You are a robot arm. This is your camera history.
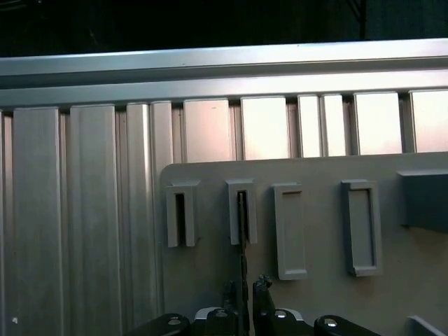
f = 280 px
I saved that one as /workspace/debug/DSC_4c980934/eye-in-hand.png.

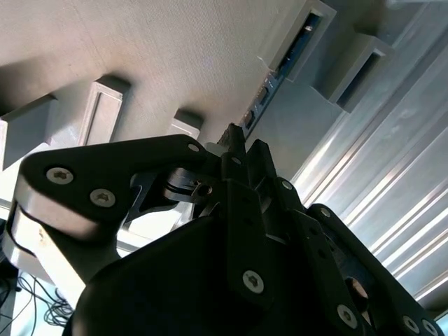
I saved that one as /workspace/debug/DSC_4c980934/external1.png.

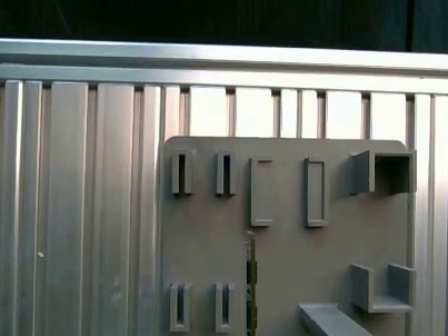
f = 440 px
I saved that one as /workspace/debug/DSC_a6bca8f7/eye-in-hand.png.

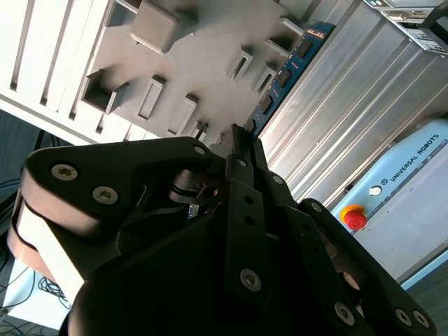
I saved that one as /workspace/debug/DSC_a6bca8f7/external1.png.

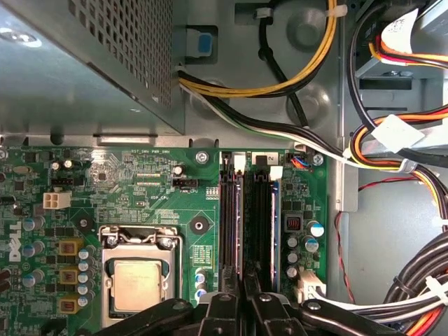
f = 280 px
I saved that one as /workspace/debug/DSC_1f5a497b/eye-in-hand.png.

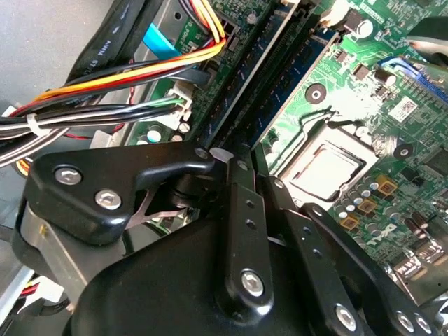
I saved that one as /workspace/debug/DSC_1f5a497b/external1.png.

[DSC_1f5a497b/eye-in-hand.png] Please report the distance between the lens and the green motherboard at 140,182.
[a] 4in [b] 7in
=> b
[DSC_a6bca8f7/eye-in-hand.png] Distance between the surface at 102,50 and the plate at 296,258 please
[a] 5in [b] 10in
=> b
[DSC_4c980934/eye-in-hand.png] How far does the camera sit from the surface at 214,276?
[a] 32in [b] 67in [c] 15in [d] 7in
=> d
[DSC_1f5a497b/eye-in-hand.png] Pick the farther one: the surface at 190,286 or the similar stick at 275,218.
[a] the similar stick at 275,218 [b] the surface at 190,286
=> b
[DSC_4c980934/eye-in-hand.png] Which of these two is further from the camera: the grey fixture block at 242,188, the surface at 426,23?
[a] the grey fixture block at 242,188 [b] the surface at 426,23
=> b
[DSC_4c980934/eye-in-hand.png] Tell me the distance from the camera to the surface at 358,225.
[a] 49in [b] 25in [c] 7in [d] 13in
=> c
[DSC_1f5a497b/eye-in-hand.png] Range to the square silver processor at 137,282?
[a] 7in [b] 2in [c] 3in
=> a
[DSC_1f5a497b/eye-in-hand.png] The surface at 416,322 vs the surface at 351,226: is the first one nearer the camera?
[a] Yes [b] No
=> a
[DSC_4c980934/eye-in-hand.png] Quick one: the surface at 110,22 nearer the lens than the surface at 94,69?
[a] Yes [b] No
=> b
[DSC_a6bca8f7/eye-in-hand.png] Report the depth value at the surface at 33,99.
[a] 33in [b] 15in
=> b
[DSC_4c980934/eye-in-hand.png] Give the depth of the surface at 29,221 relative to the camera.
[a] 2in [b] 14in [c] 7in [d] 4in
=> c
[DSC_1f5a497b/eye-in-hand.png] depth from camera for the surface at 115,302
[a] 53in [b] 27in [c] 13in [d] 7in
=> d
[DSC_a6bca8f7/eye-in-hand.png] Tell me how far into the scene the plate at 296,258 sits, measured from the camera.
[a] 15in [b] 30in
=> a
